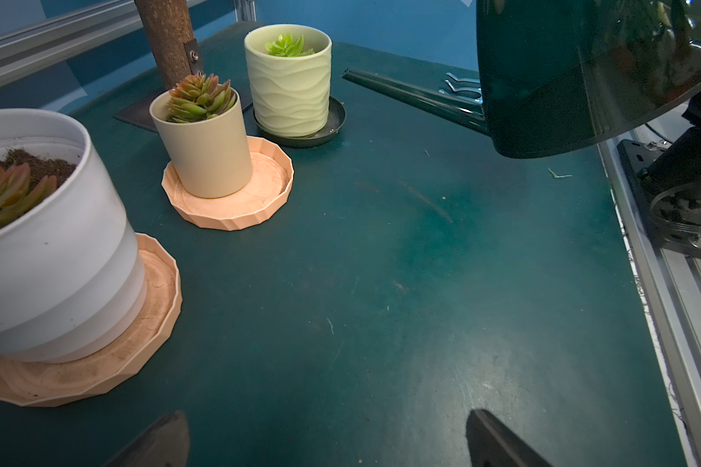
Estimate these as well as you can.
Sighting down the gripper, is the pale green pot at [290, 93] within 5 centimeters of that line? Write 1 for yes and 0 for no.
0
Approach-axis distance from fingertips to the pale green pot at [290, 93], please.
32.1 centimeters
